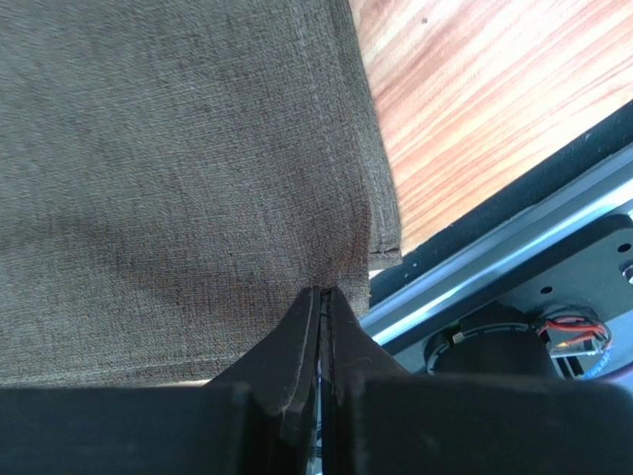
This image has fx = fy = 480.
From the viewpoint of this photo, pixel (x=361, y=436) is 3.2 cm away.
The camera depth at pixel (x=201, y=43) is 15.4 cm.
In this image, the depth of pixel (x=557, y=266) is roughly 23.4 cm.
